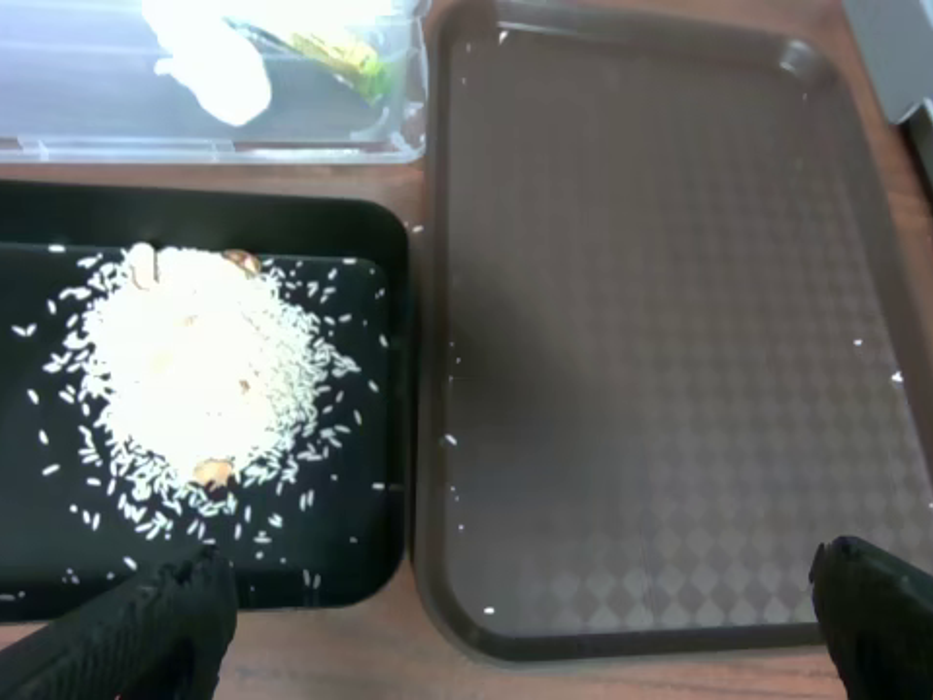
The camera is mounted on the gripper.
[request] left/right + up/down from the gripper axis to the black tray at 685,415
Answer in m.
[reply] Right by 0.089 metres, then down by 0.108 metres
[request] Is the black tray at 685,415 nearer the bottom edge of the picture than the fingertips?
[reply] No
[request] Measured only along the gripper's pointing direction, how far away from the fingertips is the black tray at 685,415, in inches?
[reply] Approx. 8.6 inches
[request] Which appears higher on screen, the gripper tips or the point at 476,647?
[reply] The gripper tips
